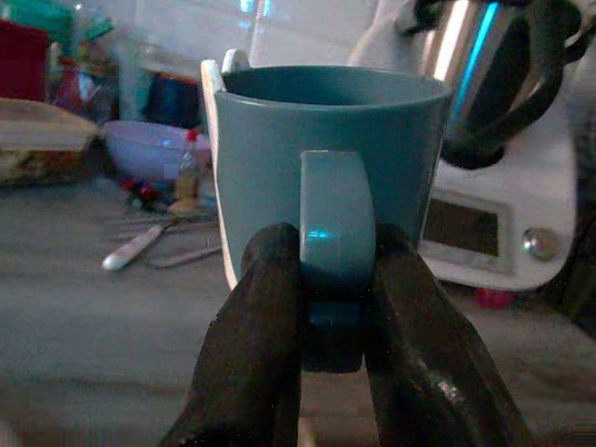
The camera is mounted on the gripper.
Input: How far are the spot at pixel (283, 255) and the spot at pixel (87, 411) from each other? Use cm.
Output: roughly 16.7 cm
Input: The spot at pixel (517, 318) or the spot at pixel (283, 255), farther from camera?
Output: The spot at pixel (517, 318) is farther.
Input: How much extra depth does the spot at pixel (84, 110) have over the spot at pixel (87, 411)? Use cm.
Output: 37.2 cm behind.
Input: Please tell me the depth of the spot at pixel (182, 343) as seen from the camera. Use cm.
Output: About 23.5 cm.
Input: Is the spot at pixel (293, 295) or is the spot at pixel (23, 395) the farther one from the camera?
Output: That would be the spot at pixel (23, 395).
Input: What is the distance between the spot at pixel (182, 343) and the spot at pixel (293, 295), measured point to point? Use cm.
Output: About 19.2 cm.
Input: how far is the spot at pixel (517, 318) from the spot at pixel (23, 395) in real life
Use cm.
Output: 37.5 cm
